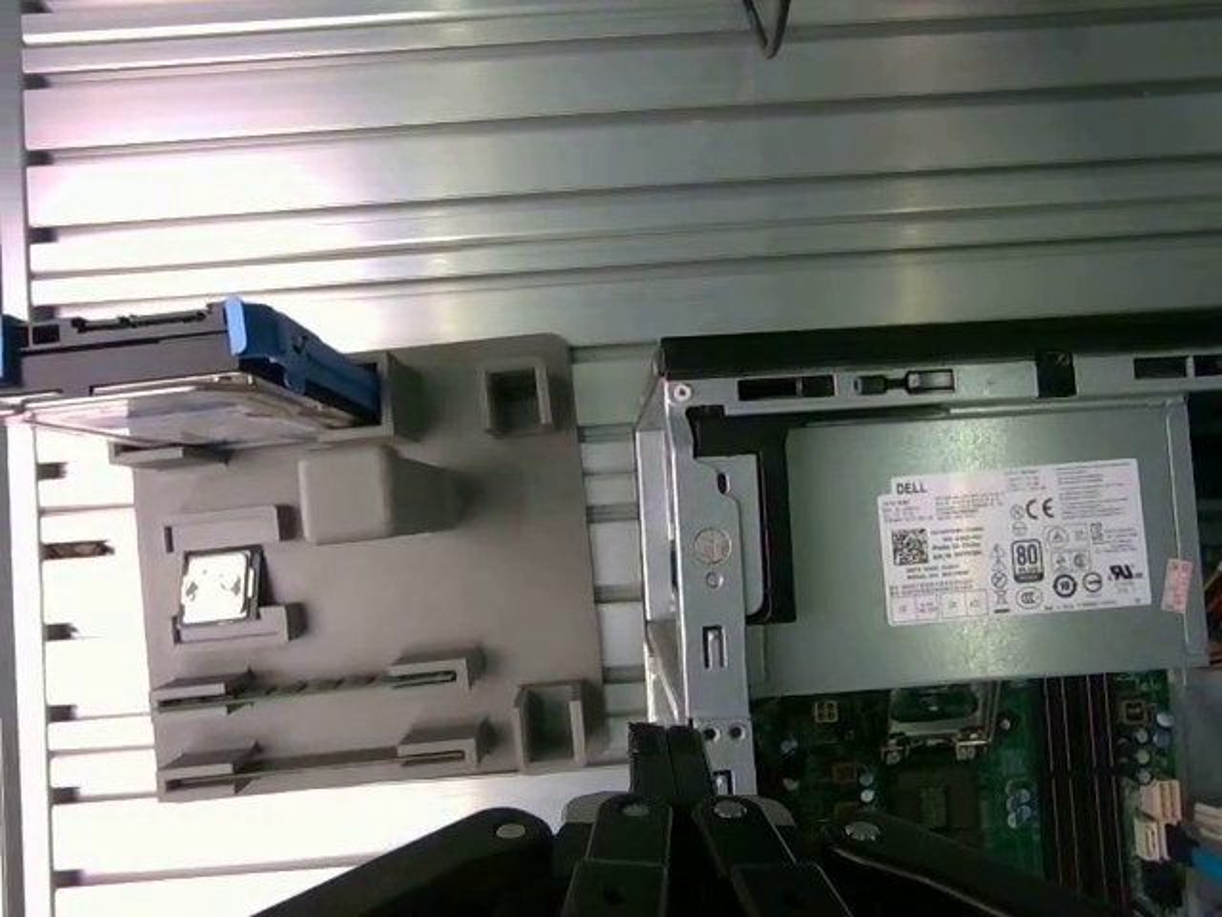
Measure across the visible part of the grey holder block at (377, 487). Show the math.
True span ≈ 2.8 cm
Edge pixels: (373, 445), (383, 536)
Span in pixels = √((383 - 373)² + (536 - 445)²) = 92 px
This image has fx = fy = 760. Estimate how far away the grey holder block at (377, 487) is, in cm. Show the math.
Distance = focal length × true span / span in pixels = 760 × 2.8 / 92 = 23.1 cm
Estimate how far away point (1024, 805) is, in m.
0.347
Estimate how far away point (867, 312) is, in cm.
38.0
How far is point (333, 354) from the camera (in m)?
0.283
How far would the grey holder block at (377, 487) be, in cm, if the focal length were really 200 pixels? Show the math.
Distance = focal length × true span / span in pixels = 200 × 2.8 / 92 = 6.1 cm
